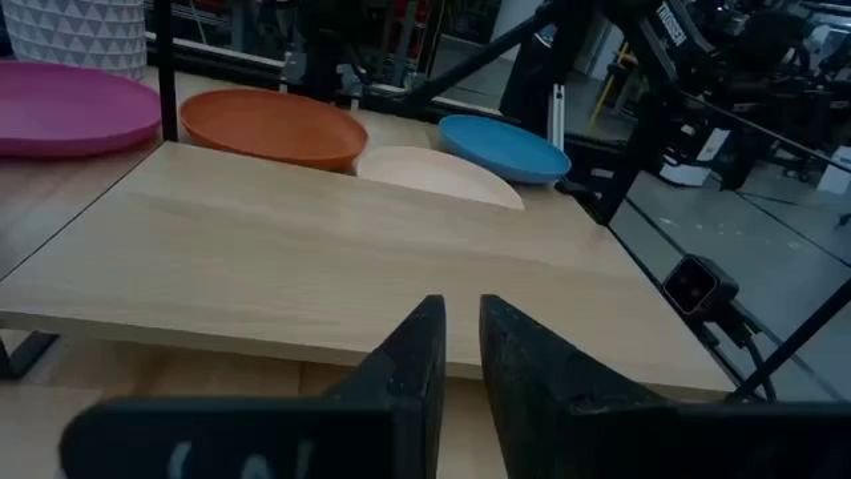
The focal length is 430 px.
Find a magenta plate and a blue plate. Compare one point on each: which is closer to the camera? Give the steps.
Magenta plate: pixel (77, 112), depth ~ 41.2 cm
Blue plate: pixel (492, 144), depth ~ 66.0 cm
Comparison: 41.2 < 66.0
Closer to the camera: magenta plate
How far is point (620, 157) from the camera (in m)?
0.762
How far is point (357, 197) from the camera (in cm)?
34.8
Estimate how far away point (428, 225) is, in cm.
34.1
